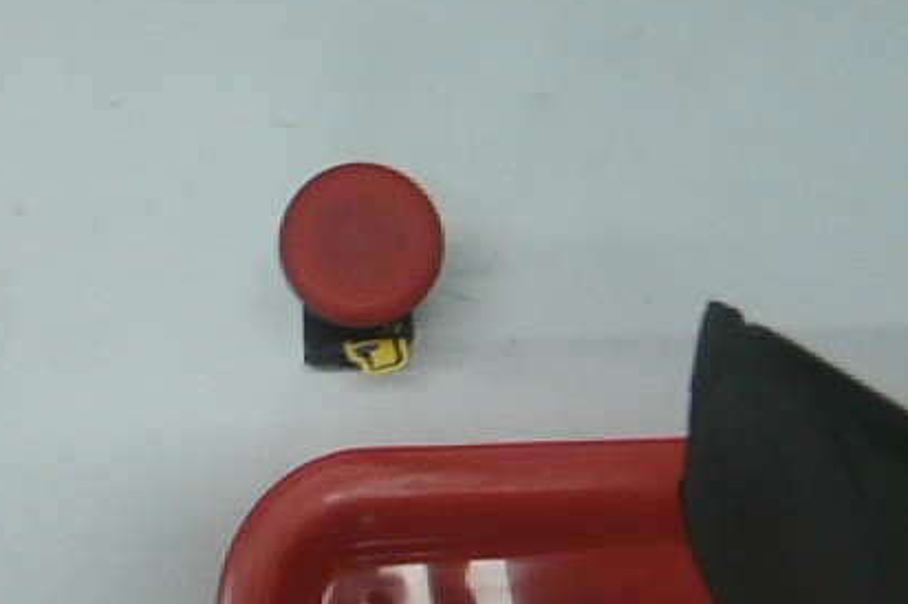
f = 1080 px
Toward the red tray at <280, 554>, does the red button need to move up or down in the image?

Down.

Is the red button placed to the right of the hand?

Yes.

